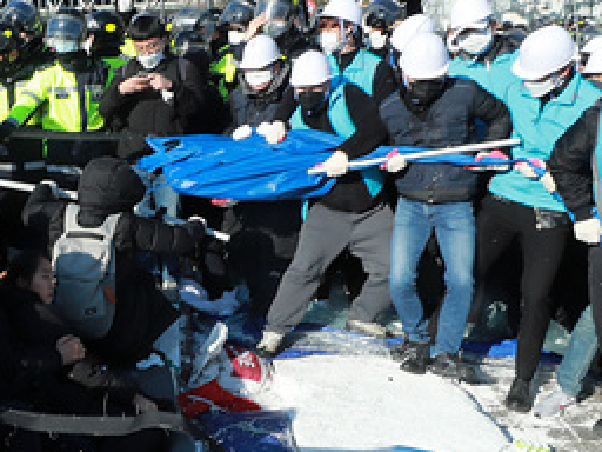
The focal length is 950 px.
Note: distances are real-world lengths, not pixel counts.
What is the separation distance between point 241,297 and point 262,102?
4.67 ft

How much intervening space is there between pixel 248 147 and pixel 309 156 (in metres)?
0.40

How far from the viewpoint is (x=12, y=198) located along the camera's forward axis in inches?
251

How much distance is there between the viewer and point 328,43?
7.06m

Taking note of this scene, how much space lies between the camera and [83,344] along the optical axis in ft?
14.8

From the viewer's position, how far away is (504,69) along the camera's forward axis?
594 cm

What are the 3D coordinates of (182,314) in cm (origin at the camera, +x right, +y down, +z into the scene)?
(-74, 55, 587)

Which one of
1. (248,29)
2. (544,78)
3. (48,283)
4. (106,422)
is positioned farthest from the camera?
(248,29)

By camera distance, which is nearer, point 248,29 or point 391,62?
point 391,62

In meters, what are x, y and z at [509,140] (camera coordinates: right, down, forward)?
(1.13, -0.47, 5.54)

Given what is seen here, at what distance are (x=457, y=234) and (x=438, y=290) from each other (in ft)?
3.07

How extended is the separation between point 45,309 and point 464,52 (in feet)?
10.9

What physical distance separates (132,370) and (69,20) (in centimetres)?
353

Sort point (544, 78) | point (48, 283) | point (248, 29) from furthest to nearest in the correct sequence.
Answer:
1. point (248, 29)
2. point (544, 78)
3. point (48, 283)

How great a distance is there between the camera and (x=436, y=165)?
5567 mm

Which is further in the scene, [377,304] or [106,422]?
[377,304]

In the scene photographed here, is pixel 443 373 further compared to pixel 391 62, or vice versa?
pixel 391 62

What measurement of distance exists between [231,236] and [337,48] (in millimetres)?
1591

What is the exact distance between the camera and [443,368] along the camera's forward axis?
571cm

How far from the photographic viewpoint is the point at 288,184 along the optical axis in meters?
6.02

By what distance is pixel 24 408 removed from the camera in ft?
11.8

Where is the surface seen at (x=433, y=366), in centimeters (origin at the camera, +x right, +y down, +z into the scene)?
(77, 83, 574)

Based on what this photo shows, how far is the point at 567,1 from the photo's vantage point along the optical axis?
2222 cm
